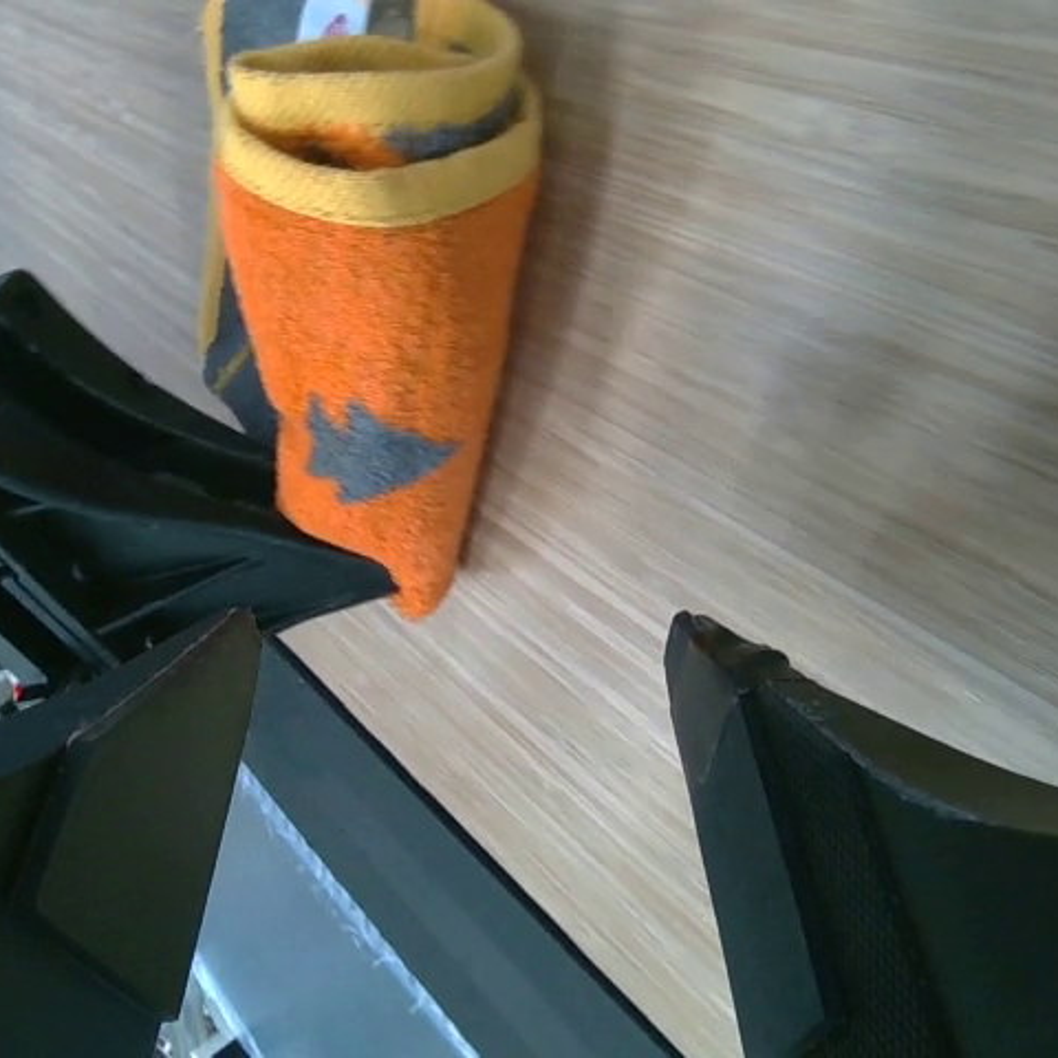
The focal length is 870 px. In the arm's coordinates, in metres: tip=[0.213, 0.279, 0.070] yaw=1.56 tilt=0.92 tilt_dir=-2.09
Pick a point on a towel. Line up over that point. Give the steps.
Towel: at (375, 159)
Going straight down, the gripper lands at: (668, 531)
Gap right in the picture ≈ -0.034 m
Gap up in the picture ≈ 0.074 m
Picture right, in the arm's axes = (cos(yaw), sin(yaw)) = (cos(1.56), sin(1.56)) = (0.011, 1.000)
Picture up, in the arm's axes = (-sin(yaw), cos(yaw)) = (-1.000, 0.011)
Move = gap right × picture right + gap up × picture up = -0.034 × (0.011, 1.000) + 0.074 × (-1.000, 0.011) = (-0.074, -0.033) m
Goal = tip + move = (0.213, 0.279) + (-0.074, -0.033) = (0.139, 0.246) m
Length of the move = √((-0.074)² + (-0.033)²) = 0.081 m
Lined up already (within 0.02 m)? 0.081 ≥ 0.02, so no
